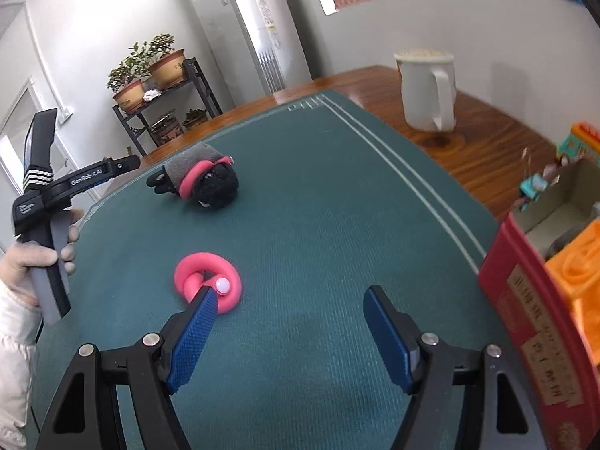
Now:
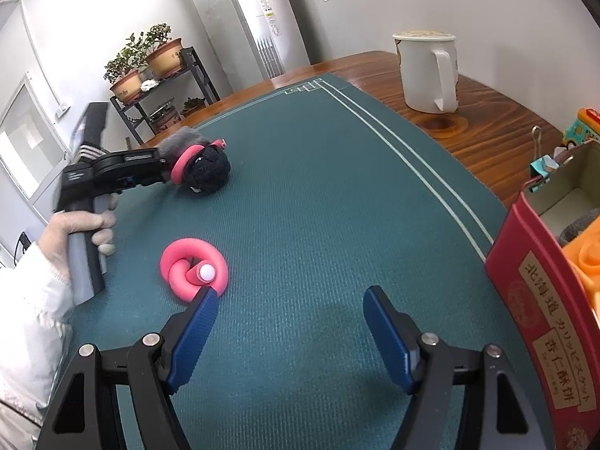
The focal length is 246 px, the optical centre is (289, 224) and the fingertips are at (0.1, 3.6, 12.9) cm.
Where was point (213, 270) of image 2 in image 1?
[228, 283]
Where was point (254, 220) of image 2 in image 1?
[263, 235]
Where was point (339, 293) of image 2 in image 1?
[345, 303]
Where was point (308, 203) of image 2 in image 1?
[314, 220]
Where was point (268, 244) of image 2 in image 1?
[277, 259]
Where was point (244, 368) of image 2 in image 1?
[258, 374]
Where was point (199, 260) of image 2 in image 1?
[214, 274]
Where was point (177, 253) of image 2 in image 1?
[191, 267]
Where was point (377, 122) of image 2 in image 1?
[378, 141]
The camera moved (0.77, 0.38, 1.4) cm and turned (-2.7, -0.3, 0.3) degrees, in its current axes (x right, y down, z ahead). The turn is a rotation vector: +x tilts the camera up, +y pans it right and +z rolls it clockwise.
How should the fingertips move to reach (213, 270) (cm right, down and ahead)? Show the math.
Same point in image 1: (228, 283)
Lens distortion: small
Corrected for the turn = (228, 283) rotated by (2.7, 0.3, -0.3) degrees = (230, 271)
Shift in x = 230 - 213 = 17 px
Pixels from centre = 230 - 289 = -59 px
Depth = (focal length * move right - pixels from centre * move ahead) / shift = (246 * 0.77 - (-59) * 1.4) / 17 = (189.42 - (-82.6)) / 17 = 272.02 / 17 = 16.0 cm
Right of the camera: about -5.2 cm
Down from the camera: about 3.1 cm
From the fingertips = (right, down, depth) - fingertips = (-5.2, 3.1, 16.0) - (0.1, 3.6, 12.9) = (-5.3, -0.5, 3.1) cm
Would the fingertips close on that exact spot? no
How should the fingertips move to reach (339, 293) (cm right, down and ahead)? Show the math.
Same point in image 1: (345, 303)
Lens distortion: small
Corrected for the turn = (345, 303) rotated by (2.7, 0.3, -0.3) degrees = (346, 290)
Shift in x = 346 - 339 = 7 px, too small to triangulate
Estimated depth: about 14.2 cm
Right of the camera: about 3.0 cm
Down from the camera: about 4.1 cm
From the fingertips = (right, down, depth) - fingertips = (3.0, 4.1, 14.2) - (0.1, 3.6, 12.9) = (2.9, 0.5, 1.3) cm
Would the fingertips close on that exact spot? maybe
